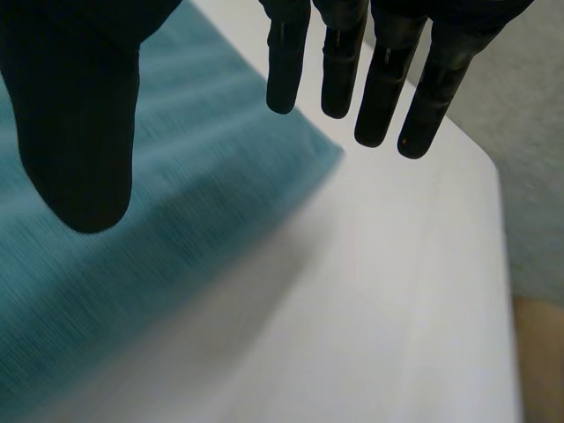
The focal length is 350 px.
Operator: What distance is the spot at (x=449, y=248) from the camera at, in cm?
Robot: 37.8 centimeters
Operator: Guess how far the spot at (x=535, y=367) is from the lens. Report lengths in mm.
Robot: 447 millimeters
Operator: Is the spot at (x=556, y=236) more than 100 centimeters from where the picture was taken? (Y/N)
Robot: N
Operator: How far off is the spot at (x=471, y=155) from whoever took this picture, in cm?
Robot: 59.3 centimeters
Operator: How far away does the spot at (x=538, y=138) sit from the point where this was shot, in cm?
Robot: 63.0 centimeters
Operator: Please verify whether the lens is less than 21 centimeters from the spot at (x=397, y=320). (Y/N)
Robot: N
